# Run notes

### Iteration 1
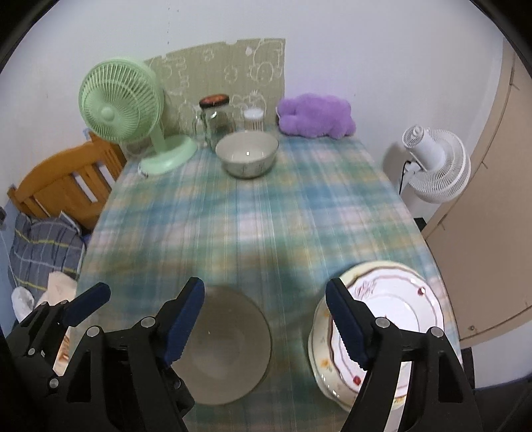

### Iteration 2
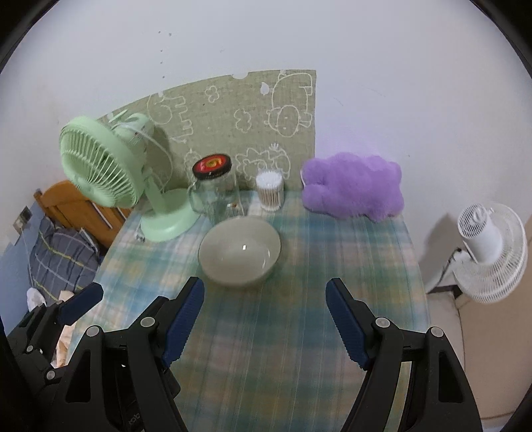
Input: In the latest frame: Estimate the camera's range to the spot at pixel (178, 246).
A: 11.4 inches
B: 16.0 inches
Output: B
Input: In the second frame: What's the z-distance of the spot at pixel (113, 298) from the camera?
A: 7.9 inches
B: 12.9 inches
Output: B
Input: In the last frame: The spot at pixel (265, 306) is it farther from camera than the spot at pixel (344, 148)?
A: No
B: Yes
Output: A
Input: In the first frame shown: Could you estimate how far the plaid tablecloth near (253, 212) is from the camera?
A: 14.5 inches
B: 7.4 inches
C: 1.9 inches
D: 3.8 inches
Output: A
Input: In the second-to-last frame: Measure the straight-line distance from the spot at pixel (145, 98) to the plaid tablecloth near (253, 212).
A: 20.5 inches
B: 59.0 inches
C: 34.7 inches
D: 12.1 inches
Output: D
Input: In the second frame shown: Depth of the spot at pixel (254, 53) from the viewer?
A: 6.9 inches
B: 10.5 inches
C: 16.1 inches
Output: B
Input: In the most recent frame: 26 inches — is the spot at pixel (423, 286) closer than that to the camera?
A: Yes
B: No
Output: A
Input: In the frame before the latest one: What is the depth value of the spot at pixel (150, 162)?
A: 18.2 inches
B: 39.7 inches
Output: A
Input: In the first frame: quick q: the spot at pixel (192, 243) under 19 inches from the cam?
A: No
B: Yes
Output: B
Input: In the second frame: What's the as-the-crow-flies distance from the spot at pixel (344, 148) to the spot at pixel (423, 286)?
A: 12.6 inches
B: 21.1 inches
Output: A
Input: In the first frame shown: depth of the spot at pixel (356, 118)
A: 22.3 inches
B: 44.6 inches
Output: A
